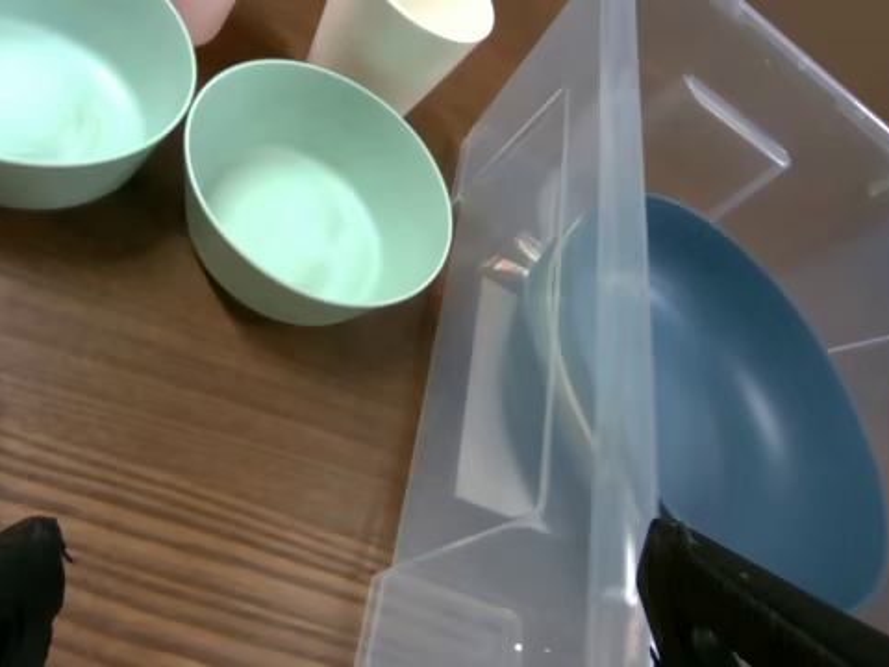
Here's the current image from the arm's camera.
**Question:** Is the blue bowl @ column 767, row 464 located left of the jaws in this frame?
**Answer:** no

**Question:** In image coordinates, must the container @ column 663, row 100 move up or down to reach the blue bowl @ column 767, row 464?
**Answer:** down

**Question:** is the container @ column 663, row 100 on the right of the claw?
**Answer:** yes

